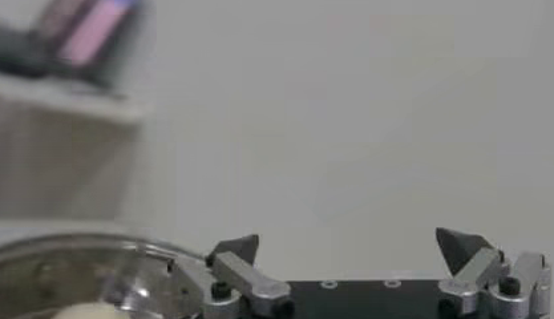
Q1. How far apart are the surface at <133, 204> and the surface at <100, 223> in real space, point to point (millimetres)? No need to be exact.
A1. around 115 millimetres

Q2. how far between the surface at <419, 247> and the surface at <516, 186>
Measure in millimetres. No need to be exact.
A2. around 143 millimetres

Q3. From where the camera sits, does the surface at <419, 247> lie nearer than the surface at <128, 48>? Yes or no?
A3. yes

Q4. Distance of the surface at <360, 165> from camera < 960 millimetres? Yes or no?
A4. yes

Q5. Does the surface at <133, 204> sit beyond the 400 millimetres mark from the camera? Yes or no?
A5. yes

